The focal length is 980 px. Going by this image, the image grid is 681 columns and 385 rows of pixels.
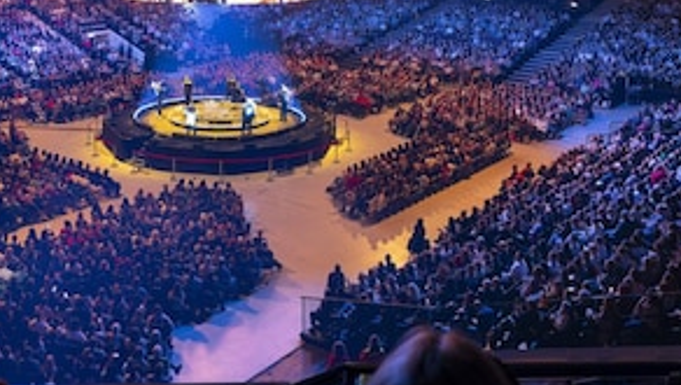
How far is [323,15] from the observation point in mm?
34020

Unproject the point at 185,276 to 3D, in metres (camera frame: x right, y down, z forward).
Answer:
(-1.85, 1.00, 12.10)

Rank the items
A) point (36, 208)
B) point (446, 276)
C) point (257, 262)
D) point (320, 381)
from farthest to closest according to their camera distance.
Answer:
point (36, 208), point (257, 262), point (446, 276), point (320, 381)

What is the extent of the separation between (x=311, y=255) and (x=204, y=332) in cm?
297

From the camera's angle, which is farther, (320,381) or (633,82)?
(633,82)

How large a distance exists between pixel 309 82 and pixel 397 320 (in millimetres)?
16084

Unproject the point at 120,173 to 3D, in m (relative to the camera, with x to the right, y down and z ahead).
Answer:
(-4.16, -0.38, 18.97)

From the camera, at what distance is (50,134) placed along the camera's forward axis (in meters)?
21.5

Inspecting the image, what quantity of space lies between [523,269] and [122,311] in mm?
4379

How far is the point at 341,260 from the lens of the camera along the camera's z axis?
47.0ft

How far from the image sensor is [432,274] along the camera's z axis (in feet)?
37.3

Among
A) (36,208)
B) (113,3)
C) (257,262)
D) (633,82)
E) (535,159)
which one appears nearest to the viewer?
(257,262)

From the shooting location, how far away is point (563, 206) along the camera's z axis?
1284cm

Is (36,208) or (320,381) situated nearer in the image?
(320,381)

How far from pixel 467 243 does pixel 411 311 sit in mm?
2966

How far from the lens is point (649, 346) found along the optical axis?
25.4 ft

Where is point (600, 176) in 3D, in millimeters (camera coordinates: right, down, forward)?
(3816, -236, 14201)

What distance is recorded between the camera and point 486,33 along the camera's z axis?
96.6ft

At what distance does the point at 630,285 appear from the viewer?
29.6ft

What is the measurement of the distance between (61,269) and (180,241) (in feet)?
5.97

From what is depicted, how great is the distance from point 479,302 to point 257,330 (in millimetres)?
3304

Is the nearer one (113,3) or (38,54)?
(38,54)

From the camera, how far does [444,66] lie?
88.2ft
